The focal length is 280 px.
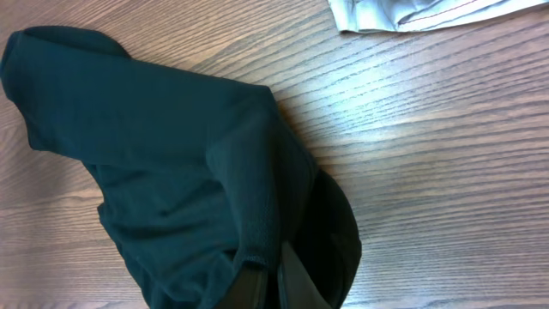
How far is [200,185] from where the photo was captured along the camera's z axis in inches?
12.27

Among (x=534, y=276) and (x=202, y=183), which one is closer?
(x=534, y=276)

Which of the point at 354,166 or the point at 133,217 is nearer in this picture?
the point at 354,166

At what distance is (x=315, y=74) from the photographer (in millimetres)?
269

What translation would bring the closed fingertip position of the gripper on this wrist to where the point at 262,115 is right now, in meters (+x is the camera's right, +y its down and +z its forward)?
(-0.009, -0.070, 0.166)

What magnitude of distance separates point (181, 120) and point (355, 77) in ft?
0.610

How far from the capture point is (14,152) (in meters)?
0.439

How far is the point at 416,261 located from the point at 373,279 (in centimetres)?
4.3

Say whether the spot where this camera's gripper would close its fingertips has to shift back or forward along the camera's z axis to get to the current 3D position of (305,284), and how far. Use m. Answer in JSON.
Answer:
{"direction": "back", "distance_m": 0.032}

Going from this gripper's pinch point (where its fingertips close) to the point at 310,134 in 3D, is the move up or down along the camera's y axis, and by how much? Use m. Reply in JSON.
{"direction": "up", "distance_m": 0.053}

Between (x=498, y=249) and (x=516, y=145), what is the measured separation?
87 mm

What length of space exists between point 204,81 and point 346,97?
14.9 centimetres

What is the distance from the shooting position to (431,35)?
233 mm

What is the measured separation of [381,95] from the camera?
25.0 centimetres

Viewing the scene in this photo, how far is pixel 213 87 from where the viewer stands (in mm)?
296

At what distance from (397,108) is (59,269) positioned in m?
0.520

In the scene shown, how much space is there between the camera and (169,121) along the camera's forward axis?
1.016ft

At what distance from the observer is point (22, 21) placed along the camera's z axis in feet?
1.342

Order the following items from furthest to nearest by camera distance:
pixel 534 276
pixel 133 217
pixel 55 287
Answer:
pixel 55 287, pixel 133 217, pixel 534 276

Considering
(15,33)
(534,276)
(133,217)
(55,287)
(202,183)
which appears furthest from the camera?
(55,287)

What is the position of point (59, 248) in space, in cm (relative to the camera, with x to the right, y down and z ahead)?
(-32.4, 14.5, 42.0)

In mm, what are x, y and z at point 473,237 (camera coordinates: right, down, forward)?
(172, 72, 234)

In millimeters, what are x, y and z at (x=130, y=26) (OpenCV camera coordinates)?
(-175, -157, 342)

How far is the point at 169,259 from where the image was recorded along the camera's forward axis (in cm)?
32.7

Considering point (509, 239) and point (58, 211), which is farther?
point (58, 211)

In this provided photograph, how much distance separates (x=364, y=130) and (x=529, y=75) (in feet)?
0.419

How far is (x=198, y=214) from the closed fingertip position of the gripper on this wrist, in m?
0.236
